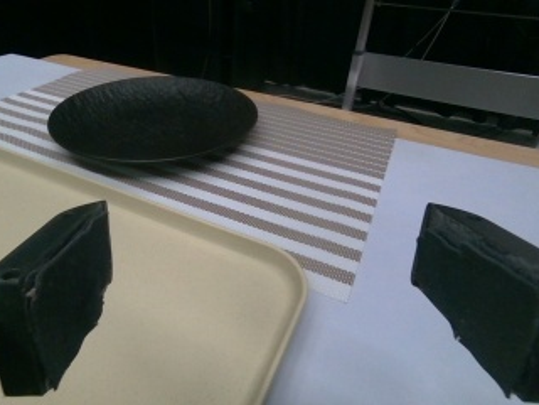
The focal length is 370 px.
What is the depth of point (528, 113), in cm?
139.4
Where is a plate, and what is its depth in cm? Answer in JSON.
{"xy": [150, 118], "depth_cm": 39.2}
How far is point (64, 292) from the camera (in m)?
0.068
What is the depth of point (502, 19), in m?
1.501
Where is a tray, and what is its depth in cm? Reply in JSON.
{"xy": [206, 279], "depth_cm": 22.3}
